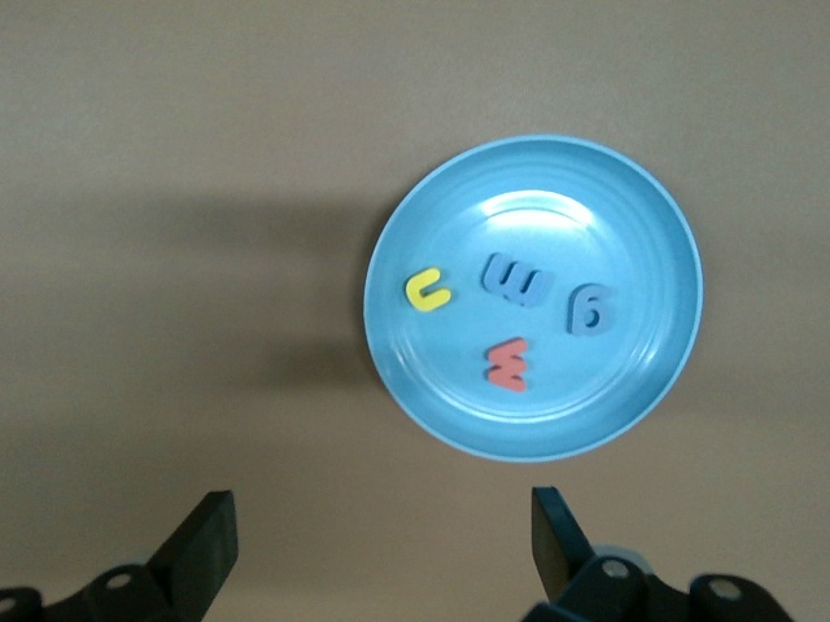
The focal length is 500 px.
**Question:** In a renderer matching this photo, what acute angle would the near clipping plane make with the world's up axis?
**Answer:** 76°

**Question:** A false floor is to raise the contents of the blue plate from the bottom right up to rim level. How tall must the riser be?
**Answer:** 0.8 in

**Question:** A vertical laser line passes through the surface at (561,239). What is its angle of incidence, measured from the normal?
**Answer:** 0°

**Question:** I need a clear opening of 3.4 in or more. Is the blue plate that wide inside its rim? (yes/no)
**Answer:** Yes

